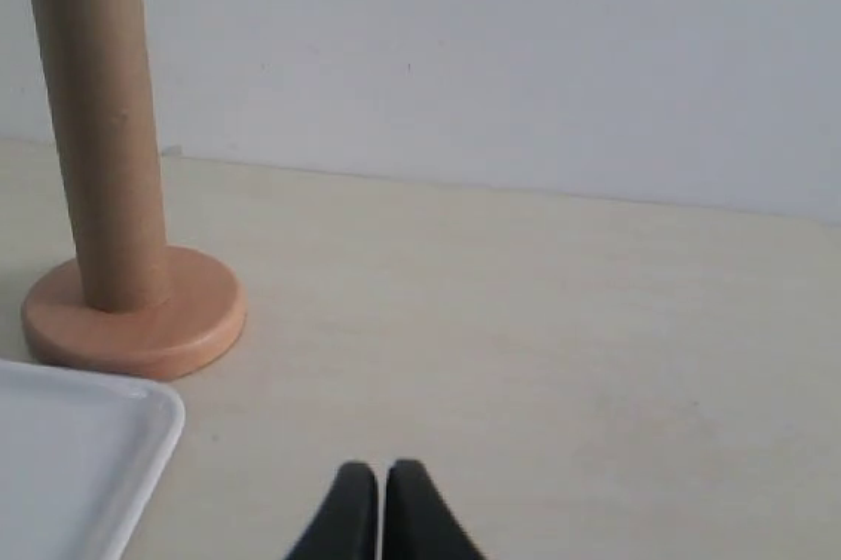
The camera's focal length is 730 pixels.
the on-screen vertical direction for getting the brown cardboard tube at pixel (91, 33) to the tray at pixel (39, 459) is down
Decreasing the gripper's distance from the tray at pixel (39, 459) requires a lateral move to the left.
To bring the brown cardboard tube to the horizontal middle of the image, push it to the right.
